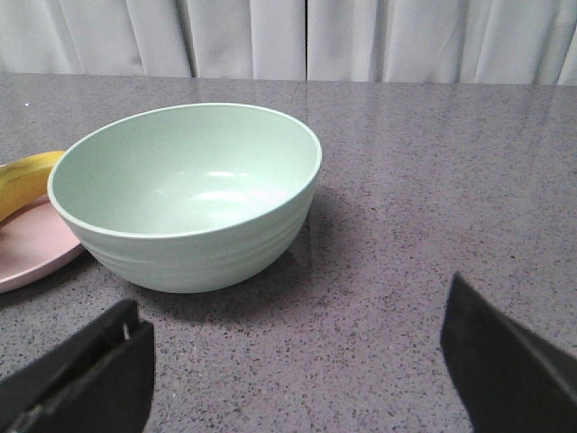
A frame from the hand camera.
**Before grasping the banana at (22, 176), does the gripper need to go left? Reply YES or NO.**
YES

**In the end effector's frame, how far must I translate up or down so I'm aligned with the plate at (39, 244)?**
down by 102 millimetres

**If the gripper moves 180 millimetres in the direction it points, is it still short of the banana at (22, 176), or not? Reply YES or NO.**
YES

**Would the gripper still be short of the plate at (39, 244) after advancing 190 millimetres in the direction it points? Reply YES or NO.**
YES

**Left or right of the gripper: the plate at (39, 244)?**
left

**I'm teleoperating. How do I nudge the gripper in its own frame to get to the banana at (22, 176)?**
left by 267 millimetres, down by 58 millimetres and forward by 328 millimetres

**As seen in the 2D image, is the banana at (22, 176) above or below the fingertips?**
above

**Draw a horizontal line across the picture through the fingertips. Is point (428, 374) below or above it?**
below

